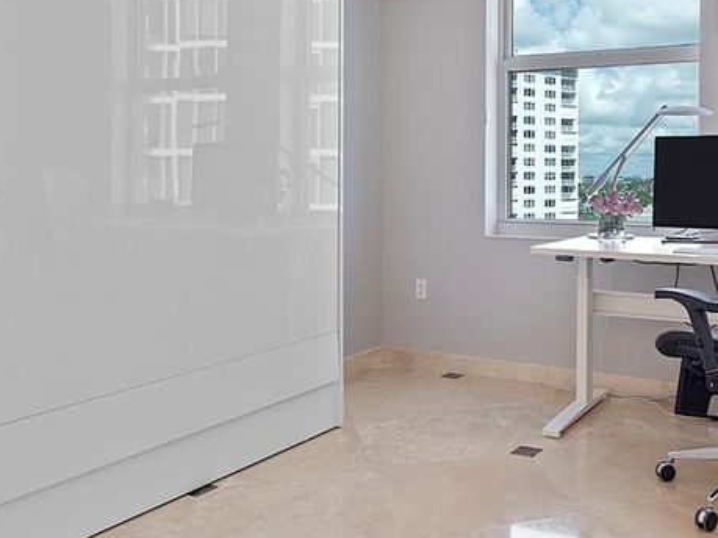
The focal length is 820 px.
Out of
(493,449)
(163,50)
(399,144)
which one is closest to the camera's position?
(163,50)

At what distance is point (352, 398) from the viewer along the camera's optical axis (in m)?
4.15

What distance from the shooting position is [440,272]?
459 centimetres

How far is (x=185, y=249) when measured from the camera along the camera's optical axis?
288 centimetres

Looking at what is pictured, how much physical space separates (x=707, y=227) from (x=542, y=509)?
1505 millimetres

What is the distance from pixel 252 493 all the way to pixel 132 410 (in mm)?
529

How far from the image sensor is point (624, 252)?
10.8 ft

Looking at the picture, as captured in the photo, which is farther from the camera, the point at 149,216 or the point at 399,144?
the point at 399,144

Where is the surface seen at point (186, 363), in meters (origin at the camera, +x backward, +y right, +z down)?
(-2.95, -0.56, 0.31)

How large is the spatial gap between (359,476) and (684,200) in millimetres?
1819

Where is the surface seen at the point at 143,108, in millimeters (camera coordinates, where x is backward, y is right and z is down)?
(-2678, -657, -511)

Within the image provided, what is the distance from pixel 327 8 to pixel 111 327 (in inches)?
60.8

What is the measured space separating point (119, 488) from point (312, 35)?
1.77m

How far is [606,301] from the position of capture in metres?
3.73

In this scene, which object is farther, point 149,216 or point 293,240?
point 293,240

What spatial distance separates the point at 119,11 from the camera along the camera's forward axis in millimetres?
2575

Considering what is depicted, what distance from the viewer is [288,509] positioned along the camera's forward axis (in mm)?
2867

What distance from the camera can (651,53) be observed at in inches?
152

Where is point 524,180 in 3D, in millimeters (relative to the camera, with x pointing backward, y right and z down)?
(-4405, 919, -489)

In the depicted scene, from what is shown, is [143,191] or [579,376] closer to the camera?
[143,191]

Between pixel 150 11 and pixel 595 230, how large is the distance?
2.37 meters

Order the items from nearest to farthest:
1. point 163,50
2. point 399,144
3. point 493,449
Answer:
point 163,50
point 493,449
point 399,144

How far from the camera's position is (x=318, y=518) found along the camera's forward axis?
9.11 feet
